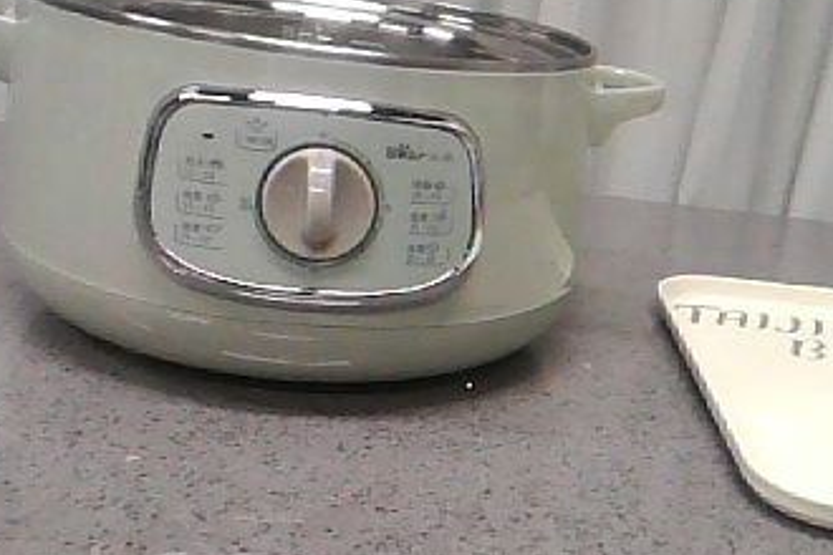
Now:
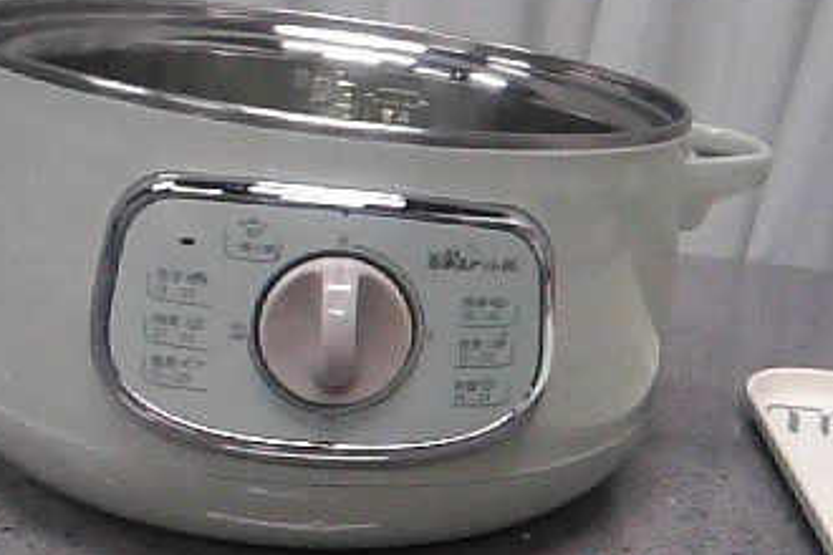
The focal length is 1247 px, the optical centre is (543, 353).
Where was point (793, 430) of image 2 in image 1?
[694, 321]
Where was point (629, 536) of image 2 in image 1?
[551, 386]
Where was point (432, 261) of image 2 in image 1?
[390, 152]
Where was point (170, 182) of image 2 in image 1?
[193, 92]
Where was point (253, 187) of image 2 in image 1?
[256, 96]
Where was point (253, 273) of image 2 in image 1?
[257, 160]
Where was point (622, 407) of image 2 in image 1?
[542, 278]
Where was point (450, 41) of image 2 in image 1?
[408, 2]
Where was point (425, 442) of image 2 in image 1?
[387, 291]
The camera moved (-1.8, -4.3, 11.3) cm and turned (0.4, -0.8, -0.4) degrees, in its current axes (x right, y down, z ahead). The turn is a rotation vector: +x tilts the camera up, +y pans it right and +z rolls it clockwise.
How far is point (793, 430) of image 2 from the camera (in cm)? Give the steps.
Same point in image 1: (694, 321)
Lens distortion: small
Without the rotation = (694, 321) rotated by (-0.4, 0.8, 0.4) degrees = (712, 331)
Shift in y = 331 − 430 = -99 px
Pixels from centre = 331 − 353 = -22 px
Depth = (focal length × move down − pixels from centre × move ahead) / shift = (1247 × (-4.3) − (-22) × 11.3) / (-99) = (-5362.1 − (-248.6)) / (-99) = -5113.5 / (-99) = 51.7 cm
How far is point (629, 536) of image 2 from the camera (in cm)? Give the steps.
Same point in image 1: (551, 386)
Lens distortion: small
Without the rotation = (551, 386) rotated by (-0.4, 0.8, 0.4) degrees = (568, 395)
Shift in y = 395 − 536 = -141 px
Pixels from centre = 395 − 353 = 42 px
Depth = (focal length × move down − pixels from centre × move ahead) / shift = (1247 × (-4.3) − 42 × 11.3) / (-141) = (-5362.1 − 474.6) / (-141) = -5836.7 / (-141) = 41.4 cm
